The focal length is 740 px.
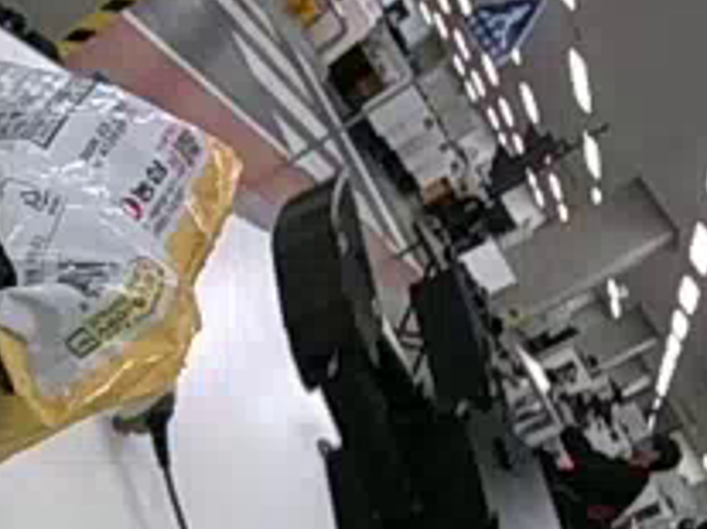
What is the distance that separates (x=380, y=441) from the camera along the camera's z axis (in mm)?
293

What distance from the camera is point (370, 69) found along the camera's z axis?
8.46 m

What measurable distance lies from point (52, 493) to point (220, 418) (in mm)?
281

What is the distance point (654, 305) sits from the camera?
8.24 metres

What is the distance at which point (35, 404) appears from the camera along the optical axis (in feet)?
0.62

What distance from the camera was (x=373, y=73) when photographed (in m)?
8.43

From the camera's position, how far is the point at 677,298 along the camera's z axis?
26.073ft

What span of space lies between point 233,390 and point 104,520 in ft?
1.02

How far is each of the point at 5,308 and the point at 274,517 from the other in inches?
22.90

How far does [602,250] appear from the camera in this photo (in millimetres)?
7956

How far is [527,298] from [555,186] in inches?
59.48

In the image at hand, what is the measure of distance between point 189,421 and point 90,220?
1.598 feet

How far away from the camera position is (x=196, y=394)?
2.265ft

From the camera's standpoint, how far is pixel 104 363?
0.20 meters

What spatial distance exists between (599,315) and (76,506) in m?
8.41

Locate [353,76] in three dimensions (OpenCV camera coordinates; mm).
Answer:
(-35, -2064, 8397)

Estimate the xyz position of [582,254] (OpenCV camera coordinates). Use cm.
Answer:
(230.4, -8.8, 803.4)

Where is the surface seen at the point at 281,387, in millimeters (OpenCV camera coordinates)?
(-90, 152, 905)
